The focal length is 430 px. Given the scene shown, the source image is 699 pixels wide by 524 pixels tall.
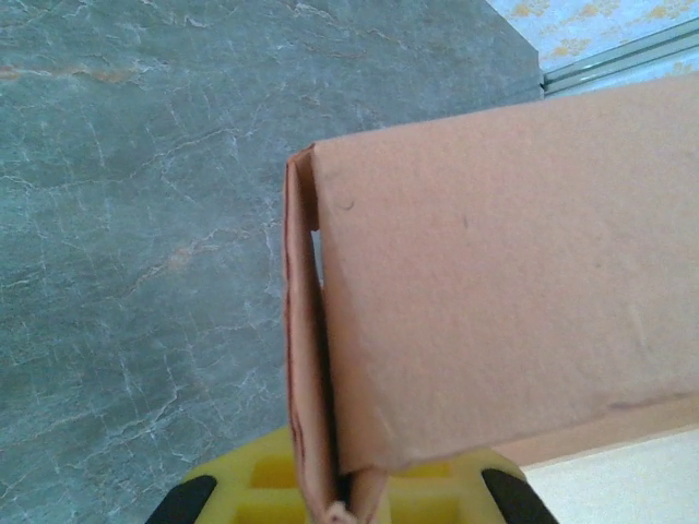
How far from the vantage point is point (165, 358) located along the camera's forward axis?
231 millimetres

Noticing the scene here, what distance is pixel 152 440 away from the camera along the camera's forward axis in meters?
0.22

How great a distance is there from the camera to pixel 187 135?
24.7cm

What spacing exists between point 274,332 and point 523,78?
54.1 cm

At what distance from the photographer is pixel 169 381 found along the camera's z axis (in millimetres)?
231

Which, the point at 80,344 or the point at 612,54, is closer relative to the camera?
the point at 80,344

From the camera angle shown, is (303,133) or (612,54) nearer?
(303,133)

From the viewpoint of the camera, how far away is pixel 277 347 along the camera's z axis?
11.15 inches

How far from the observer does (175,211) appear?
239 millimetres

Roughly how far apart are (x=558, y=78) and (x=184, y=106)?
0.68m

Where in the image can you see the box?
(492, 295)

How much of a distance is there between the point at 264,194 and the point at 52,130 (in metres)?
0.12

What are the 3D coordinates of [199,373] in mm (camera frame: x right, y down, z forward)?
(-82, 63, 244)

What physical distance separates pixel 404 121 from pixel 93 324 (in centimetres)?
30.6

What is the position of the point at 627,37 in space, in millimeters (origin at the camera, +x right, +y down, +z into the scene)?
(416, -331, 625)

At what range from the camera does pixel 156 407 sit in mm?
226

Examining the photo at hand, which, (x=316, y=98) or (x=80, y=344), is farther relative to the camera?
(x=316, y=98)

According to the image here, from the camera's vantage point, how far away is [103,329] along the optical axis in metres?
0.21
